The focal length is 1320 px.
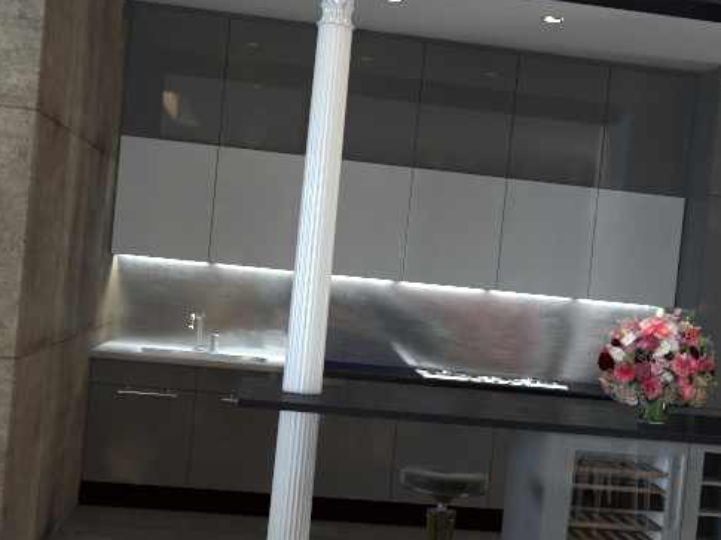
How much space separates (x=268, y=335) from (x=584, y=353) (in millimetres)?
2105

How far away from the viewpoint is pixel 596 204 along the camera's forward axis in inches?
331

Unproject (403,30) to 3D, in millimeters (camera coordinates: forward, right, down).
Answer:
(8147, 269, -1461)

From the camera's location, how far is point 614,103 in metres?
8.38

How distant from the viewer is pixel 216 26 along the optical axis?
8.22 meters

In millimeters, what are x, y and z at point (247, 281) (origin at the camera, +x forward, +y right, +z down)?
(8611, -721, 80)

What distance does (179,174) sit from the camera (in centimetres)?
821

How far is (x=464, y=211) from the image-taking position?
27.3 feet

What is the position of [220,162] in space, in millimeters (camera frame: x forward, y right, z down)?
(8228, -846, -651)

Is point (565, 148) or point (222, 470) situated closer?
point (222, 470)

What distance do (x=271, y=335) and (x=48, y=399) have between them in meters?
2.40

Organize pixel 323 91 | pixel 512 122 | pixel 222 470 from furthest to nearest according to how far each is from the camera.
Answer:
1. pixel 512 122
2. pixel 222 470
3. pixel 323 91

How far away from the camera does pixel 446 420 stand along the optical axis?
5.62 m

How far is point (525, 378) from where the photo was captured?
821 cm

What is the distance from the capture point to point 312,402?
564cm

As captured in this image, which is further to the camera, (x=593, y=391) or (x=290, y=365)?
(x=593, y=391)

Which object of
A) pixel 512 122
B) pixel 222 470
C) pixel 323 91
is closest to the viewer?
pixel 323 91

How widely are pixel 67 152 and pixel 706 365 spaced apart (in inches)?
124

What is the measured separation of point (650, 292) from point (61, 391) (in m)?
3.76

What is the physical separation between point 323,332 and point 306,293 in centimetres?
20

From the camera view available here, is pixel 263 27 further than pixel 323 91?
Yes

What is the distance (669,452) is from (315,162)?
6.72 ft

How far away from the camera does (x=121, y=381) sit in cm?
778
